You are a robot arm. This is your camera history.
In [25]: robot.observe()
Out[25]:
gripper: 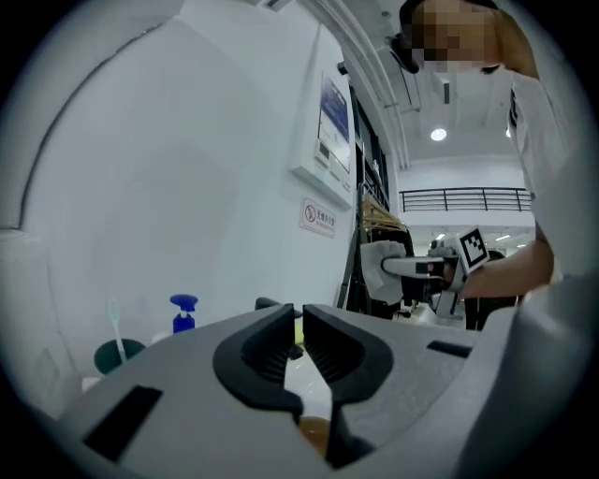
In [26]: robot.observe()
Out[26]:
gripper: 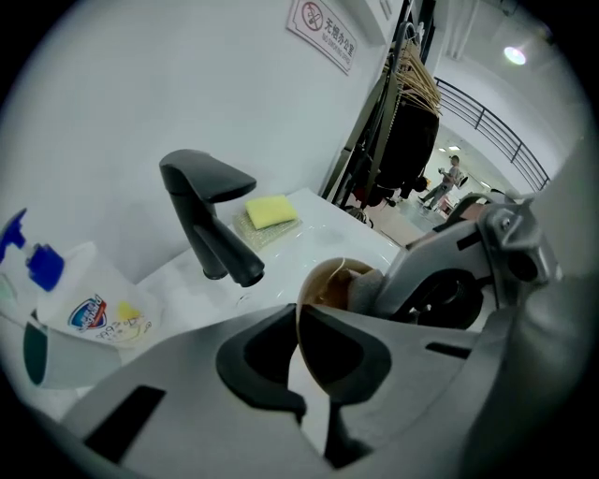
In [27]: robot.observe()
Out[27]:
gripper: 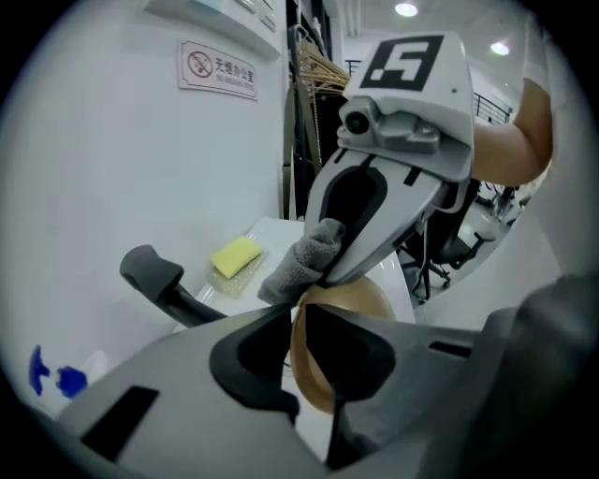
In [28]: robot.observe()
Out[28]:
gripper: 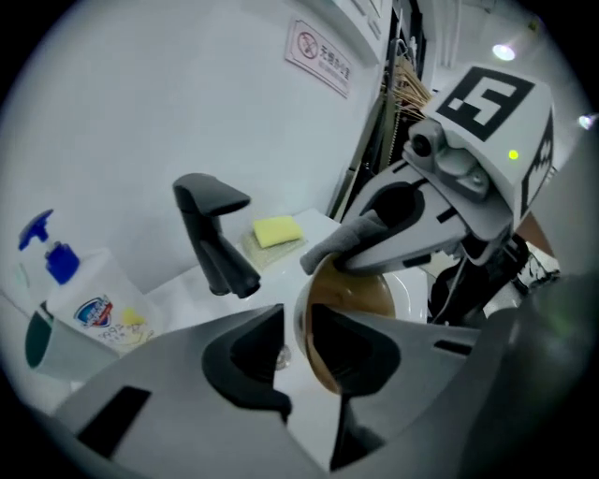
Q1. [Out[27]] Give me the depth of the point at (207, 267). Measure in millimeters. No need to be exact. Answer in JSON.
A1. {"result_mm": 283}

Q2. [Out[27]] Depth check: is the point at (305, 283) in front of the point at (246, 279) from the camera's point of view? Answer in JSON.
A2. {"result": true}

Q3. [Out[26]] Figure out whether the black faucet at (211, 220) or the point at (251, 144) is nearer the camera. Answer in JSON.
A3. {"result": "black faucet at (211, 220)"}

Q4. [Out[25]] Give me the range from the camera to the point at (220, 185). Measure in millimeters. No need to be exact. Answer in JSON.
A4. {"result_mm": 282}

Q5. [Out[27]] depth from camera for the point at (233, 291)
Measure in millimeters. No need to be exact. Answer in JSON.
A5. {"result_mm": 250}

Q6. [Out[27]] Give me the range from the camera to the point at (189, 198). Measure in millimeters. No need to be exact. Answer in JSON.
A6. {"result_mm": 225}

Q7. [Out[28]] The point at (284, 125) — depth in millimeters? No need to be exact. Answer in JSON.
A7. {"result_mm": 243}

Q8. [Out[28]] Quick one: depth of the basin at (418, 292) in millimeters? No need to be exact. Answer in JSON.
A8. {"result_mm": 262}

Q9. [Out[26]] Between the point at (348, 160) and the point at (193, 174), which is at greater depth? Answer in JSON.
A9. {"result": "point at (348, 160)"}

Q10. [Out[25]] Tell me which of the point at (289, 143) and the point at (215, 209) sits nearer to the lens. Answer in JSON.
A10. {"result": "point at (215, 209)"}

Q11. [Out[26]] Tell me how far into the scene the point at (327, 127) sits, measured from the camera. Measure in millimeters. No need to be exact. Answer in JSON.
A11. {"result_mm": 339}

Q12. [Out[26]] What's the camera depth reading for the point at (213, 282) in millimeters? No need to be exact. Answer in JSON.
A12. {"result_mm": 198}

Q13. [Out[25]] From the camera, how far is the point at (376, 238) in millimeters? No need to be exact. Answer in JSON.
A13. {"result_mm": 1256}

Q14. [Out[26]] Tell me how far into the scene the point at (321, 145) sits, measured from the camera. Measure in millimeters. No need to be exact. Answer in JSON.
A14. {"result_mm": 376}

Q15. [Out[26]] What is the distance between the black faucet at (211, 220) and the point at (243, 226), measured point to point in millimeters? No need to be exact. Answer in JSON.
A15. {"result_mm": 140}

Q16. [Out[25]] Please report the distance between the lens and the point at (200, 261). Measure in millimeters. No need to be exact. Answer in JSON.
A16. {"result_mm": 252}

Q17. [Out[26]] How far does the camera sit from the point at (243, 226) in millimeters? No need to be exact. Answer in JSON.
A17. {"result_mm": 260}

